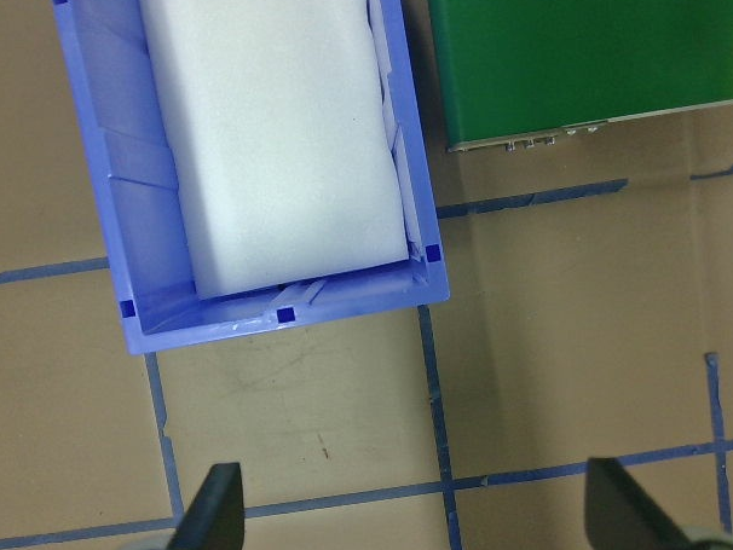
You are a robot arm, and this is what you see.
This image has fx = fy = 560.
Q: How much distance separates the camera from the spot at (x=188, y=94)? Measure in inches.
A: 17.1
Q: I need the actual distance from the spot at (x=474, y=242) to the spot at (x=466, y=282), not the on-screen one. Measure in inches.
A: 1.4
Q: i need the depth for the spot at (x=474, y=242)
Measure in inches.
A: 18.8
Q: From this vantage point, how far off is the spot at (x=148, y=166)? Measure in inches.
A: 15.6
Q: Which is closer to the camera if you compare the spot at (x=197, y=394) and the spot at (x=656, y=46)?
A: spot at (x=656, y=46)
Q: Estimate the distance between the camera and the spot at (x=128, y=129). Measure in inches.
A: 14.9
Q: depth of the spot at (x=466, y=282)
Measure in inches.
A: 18.9
